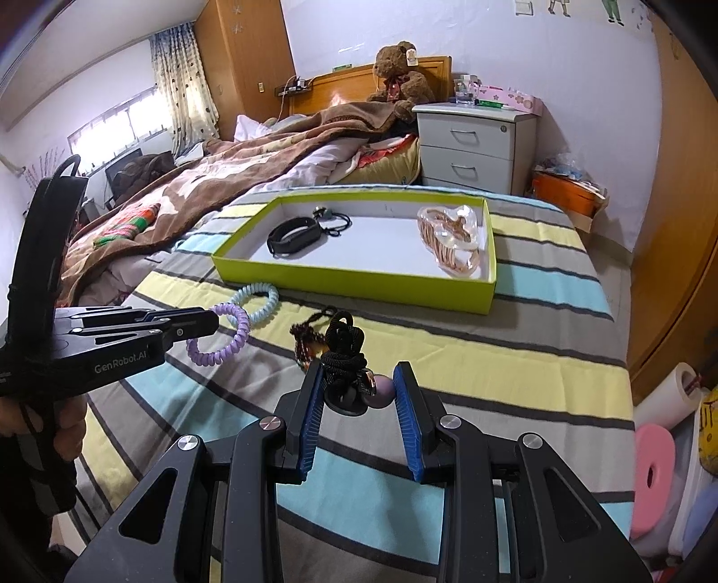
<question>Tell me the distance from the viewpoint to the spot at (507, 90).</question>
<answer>773 mm</answer>
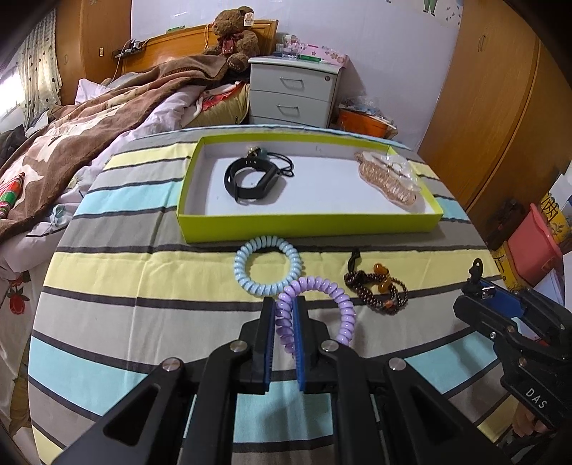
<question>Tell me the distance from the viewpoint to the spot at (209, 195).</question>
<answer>219 mm</answer>
